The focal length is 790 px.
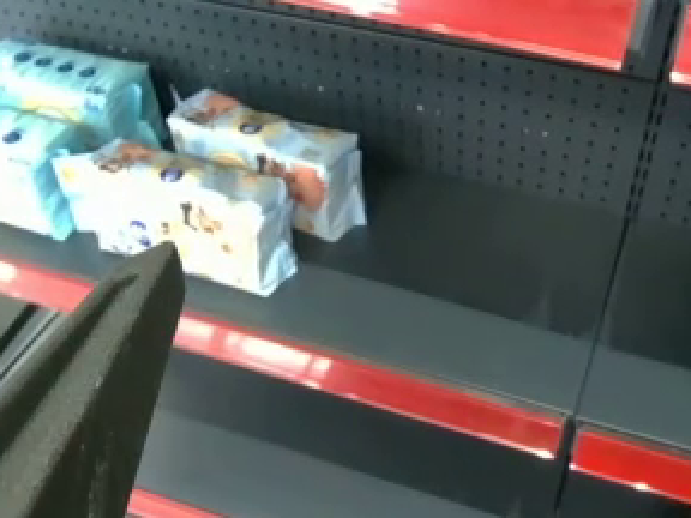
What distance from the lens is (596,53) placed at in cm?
41.3

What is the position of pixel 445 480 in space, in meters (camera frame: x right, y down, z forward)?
(0.134, 0.296, 1.024)

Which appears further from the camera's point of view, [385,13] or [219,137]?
[219,137]

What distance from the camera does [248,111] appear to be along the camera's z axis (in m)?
0.860

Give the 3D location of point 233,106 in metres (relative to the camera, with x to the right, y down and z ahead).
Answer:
(-0.117, -0.162, 0.870)

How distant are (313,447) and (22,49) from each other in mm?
610

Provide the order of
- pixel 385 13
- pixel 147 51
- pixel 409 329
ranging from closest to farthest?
pixel 385 13 → pixel 409 329 → pixel 147 51

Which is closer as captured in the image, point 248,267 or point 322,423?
point 248,267

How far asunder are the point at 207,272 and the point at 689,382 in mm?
476

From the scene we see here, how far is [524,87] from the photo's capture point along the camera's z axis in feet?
2.600

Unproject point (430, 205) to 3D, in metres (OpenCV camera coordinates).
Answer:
(0.097, -0.059, 0.873)

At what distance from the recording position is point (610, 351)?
71.8 centimetres

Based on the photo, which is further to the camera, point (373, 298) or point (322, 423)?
point (322, 423)

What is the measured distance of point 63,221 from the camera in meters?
0.876

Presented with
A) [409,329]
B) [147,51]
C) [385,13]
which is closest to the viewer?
[385,13]

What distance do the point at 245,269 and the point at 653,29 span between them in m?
0.470

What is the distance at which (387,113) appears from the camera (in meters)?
0.888

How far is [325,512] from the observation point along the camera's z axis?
1008 millimetres

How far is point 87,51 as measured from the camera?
101.2 centimetres

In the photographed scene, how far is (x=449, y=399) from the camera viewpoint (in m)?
0.702

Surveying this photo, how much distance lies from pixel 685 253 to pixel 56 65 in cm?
72.7

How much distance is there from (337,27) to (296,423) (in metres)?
0.550

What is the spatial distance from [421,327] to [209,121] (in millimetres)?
315
